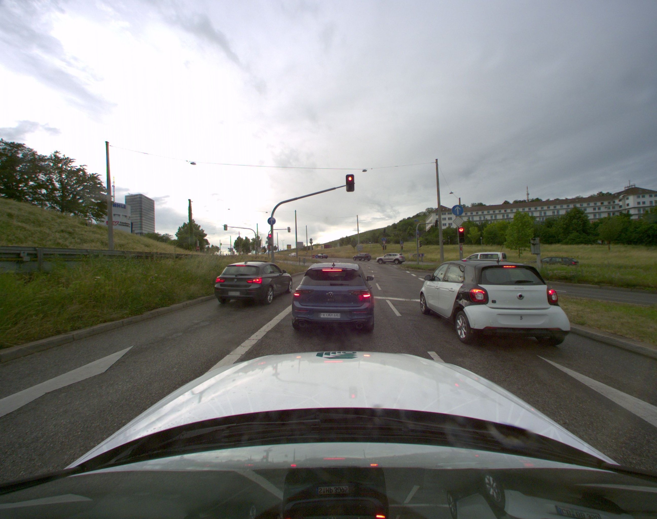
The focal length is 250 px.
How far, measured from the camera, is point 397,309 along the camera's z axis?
7479 mm

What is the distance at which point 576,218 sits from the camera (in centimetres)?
7008

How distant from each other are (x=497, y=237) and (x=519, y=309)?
257ft

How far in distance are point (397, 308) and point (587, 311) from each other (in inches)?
197

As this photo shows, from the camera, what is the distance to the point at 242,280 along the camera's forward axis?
770cm

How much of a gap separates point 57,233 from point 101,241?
12.1 ft

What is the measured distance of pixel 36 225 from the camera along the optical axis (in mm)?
23100

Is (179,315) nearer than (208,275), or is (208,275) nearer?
(179,315)

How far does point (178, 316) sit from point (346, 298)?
4.79 meters

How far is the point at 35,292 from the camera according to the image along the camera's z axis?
179 inches

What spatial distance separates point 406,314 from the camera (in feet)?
22.3

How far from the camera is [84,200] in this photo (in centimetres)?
3678

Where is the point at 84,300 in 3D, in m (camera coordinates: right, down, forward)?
(-5.66, 0.96, 5.61)

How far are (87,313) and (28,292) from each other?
3.28 ft

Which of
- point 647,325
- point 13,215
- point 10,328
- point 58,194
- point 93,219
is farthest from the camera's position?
point 93,219

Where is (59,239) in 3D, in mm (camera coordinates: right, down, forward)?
(-24370, -1595, 21871)

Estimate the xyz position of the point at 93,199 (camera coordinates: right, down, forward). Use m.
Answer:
(-36.13, -8.67, 37.08)

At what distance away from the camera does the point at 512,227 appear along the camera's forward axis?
124ft

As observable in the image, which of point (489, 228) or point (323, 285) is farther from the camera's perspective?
point (489, 228)

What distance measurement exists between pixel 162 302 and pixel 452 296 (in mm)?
7772

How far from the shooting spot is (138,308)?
6.25m

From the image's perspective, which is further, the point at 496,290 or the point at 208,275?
the point at 208,275

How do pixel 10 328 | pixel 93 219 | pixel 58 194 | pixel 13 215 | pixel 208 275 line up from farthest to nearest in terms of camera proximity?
1. pixel 93 219
2. pixel 58 194
3. pixel 13 215
4. pixel 208 275
5. pixel 10 328
